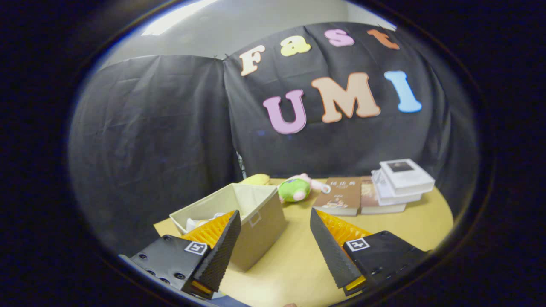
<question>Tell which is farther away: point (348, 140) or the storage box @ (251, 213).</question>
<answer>Point (348, 140)</answer>
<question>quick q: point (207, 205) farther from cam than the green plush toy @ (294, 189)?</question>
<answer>No</answer>
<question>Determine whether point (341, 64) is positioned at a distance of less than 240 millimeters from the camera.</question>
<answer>No</answer>
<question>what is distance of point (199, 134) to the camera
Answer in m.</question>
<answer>0.882 meters</answer>
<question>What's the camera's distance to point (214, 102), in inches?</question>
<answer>37.5 inches</answer>
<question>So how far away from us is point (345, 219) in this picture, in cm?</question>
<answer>37.5 centimeters</answer>
